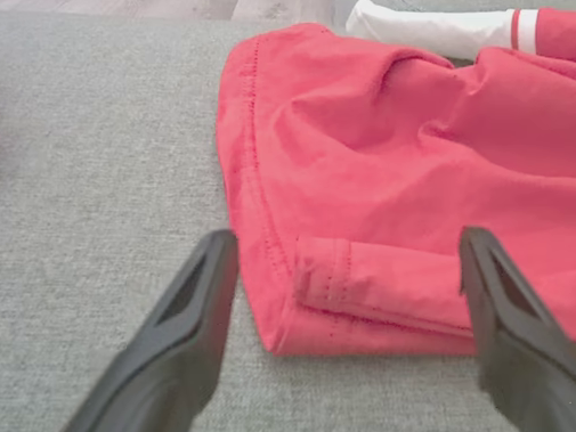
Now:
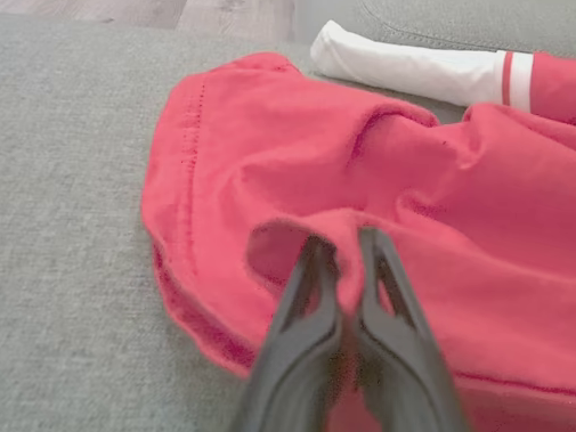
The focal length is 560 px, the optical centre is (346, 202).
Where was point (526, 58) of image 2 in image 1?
[532, 13]
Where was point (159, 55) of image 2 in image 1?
[217, 36]
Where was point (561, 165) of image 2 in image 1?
[555, 88]
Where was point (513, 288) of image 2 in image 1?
[511, 180]
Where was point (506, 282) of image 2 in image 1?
[505, 175]
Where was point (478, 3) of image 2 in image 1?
out of view
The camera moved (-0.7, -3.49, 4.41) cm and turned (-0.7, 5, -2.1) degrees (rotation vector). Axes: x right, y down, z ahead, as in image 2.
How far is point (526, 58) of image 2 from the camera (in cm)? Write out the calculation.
In image 1: (532, 13)
Lens distortion: small
With the camera's turn undone = (532, 13) rotated by (0.7, -5, 2.1) degrees = (486, 16)
Shift in y = 16 - 58 = -42 px
Pixels from centre = 16 - 202 = -186 px
Depth = (focal length × move down - pixels from centre × move ahead) / shift = (560 × (-3.49) - (-186) × 4.41) / (-42) = (-1954.4 - (-820.26)) / (-42) = -1134.14 / (-42) = 27.0 cm
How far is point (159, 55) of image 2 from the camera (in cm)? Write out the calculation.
In image 1: (217, 36)
Lens distortion: small
With the camera's turn undone = (217, 36) rotated by (0.7, -5, 2.1) degrees = (170, 19)
Shift in y = 19 - 55 = -36 px
Pixels from centre = 19 - 202 = -183 px
Depth = (focal length × move down - pixels from centre × move ahead) / shift = (560 × (-3.49) - (-183) × 4.41) / (-36) = (-1954.4 - (-807.03)) / (-36) = -1147.37 / (-36) = 31.9 cm
